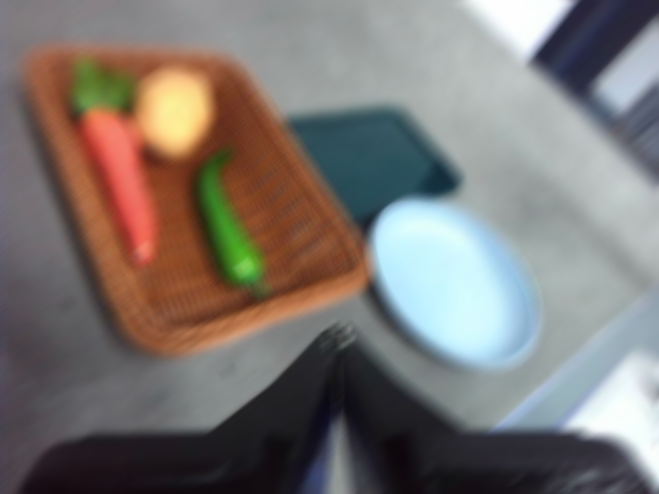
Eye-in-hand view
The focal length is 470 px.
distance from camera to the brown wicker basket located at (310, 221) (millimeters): 412
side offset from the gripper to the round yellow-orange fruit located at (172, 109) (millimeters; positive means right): -137
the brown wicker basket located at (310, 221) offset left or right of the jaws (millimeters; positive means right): -24
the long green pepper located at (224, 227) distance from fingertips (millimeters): 258
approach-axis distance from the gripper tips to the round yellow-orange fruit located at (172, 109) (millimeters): 291
